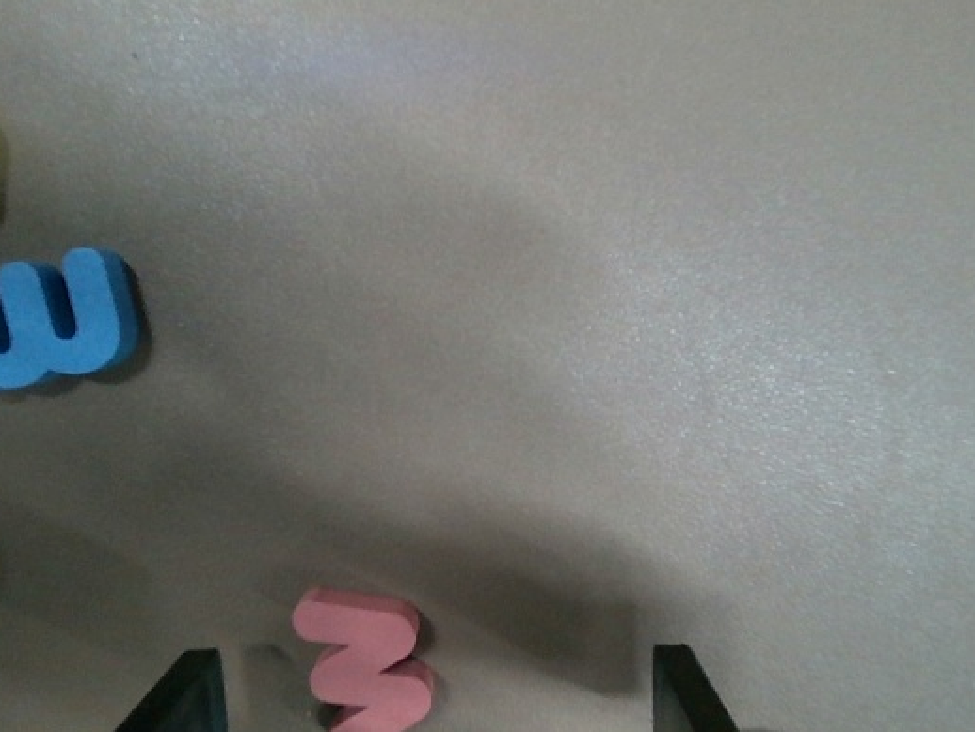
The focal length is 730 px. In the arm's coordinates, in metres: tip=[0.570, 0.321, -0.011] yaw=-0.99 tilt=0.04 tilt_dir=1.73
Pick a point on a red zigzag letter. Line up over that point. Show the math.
Red zigzag letter: pixel (366, 668)
Spot straight below the gripper: (440, 657)
Offset right in the image: about -0.013 m
Offset up in the image: about 0.005 m
Image right, in the arm's axes = (cos(yaw), sin(yaw)) = (cos(-0.99), sin(-0.99)) = (0.549, -0.836)
Image up, in the arm's axes = (-sin(yaw), cos(yaw)) = (0.836, 0.549)
Move = offset right * image right + offset up * image up = -0.013 * (0.549, -0.836) + 0.005 * (0.836, 0.549) = (-0.003, 0.014) m
Goal = tip + move = (0.570, 0.321) + (-0.003, 0.014) = (0.567, 0.335) m
Length of the move = sqrt((-0.003)^2 + 0.014^2) = 0.014 m
Lined up before moving (within 0.02 m)? 0.014 < 0.02, so yes
